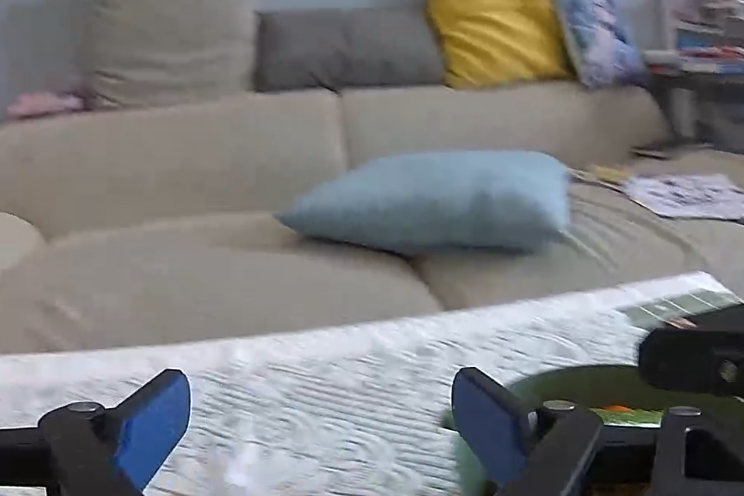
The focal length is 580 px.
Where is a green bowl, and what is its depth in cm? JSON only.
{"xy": [590, 386], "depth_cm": 35.2}
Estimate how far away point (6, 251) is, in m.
1.079
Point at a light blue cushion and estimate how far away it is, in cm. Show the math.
Location: (409, 204)
Edge pixels: (292, 207), (568, 199)
Size in the image = √((568 - 292)² + (207 - 199)²) = 276 px
Physical size ≈ 43.9 cm
Depth = focal length · physical size / size in the image = 580 · 43.9 / 276 = 92.3 cm
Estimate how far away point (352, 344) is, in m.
0.614
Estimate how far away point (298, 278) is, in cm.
81.3
